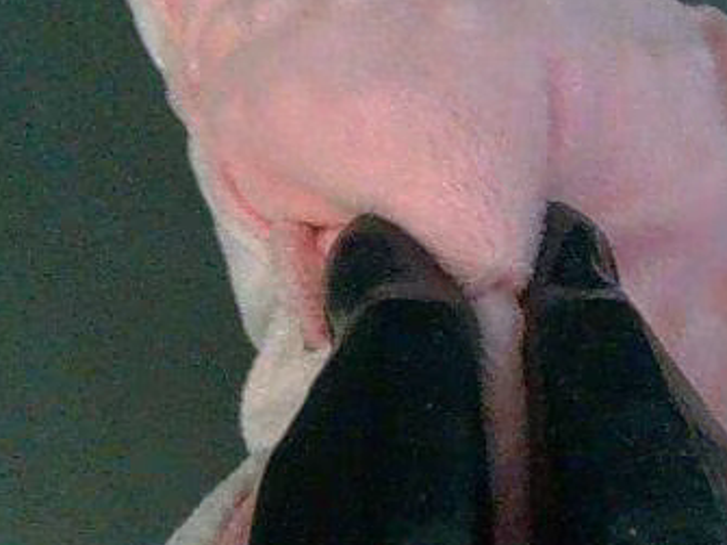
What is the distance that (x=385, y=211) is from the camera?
94 mm

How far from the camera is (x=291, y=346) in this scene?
10.1cm

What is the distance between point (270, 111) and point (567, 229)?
0.042m

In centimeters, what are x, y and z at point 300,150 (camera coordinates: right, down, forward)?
(-0.8, -1.5, 10.6)

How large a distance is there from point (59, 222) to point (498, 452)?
0.995 ft

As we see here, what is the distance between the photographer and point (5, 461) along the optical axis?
11.93 inches

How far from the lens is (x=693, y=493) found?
0.060 meters

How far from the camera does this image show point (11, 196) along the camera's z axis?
0.346 meters

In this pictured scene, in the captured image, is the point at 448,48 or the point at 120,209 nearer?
the point at 448,48

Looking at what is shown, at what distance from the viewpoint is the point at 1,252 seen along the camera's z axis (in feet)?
1.096

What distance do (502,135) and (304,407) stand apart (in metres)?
0.043

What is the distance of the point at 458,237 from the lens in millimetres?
88

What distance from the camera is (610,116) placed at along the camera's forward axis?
122 mm

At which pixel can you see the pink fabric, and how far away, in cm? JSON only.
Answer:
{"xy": [430, 111], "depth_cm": 9.9}

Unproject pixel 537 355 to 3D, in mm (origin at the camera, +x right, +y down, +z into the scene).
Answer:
(14, 7, 74)

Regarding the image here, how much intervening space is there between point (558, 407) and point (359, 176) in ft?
0.133

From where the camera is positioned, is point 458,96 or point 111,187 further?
point 111,187

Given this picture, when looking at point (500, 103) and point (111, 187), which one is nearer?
point (500, 103)
